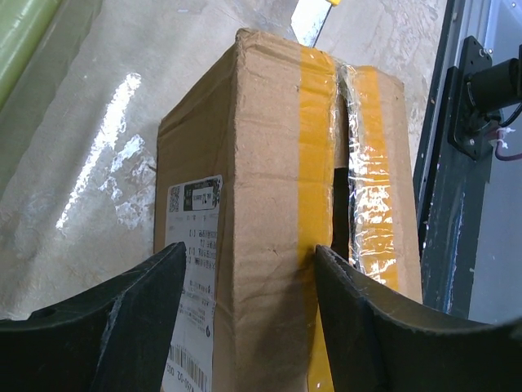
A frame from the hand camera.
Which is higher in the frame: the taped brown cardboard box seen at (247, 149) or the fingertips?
The taped brown cardboard box seen at (247, 149)
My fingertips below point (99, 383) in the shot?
Nope
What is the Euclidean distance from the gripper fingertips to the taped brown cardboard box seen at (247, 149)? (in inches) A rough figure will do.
2 in
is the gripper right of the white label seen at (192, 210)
Yep
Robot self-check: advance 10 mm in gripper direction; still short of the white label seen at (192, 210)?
Yep
